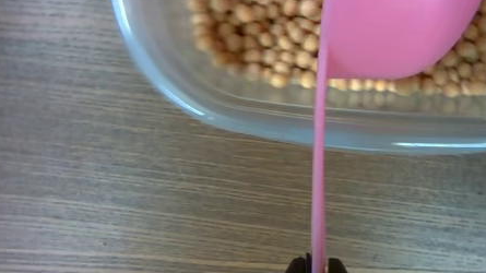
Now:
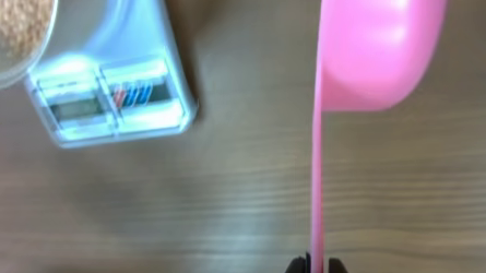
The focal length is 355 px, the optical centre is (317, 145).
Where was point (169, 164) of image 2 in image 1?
out of view
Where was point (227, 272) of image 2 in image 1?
out of view
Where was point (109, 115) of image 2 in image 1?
out of view
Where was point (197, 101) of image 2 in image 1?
out of view
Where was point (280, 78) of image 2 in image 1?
[49, 180]
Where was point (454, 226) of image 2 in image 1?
out of view
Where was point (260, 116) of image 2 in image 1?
[12, 227]
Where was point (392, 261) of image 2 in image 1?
out of view
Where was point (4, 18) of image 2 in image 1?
out of view
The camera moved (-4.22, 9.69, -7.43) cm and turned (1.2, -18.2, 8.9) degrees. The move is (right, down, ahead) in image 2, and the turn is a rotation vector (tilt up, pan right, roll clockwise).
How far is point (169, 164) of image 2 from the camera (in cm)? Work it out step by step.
In image 1: out of view, so can't triangulate
Estimated depth ≈ 34.8 cm
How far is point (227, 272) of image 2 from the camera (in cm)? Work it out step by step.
In image 1: out of view, so can't triangulate
Estimated depth ≈ 37.8 cm
